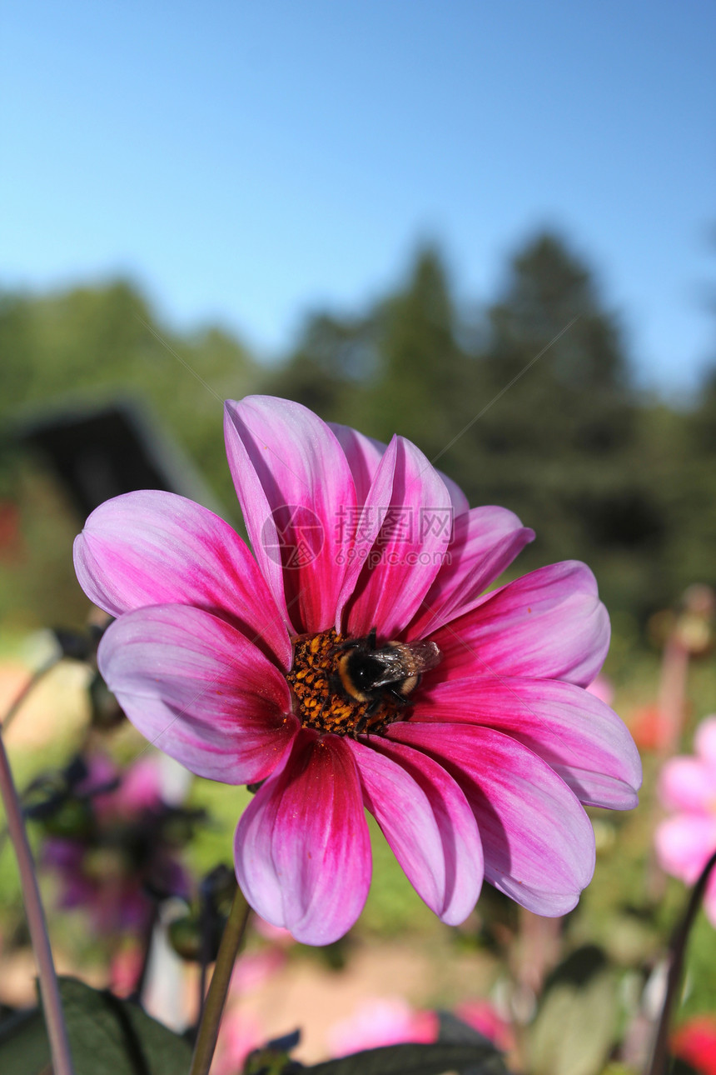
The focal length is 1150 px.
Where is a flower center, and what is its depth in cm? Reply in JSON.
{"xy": [340, 686], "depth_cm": 18.0}
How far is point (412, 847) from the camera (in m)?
0.157
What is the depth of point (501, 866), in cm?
16.4
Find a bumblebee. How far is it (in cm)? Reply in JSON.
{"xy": [383, 669], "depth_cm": 18.0}
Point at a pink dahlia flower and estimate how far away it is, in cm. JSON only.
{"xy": [350, 705], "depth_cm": 18.3}
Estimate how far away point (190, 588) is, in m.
0.167
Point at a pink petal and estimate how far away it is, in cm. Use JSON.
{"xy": [293, 503], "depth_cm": 18.1}
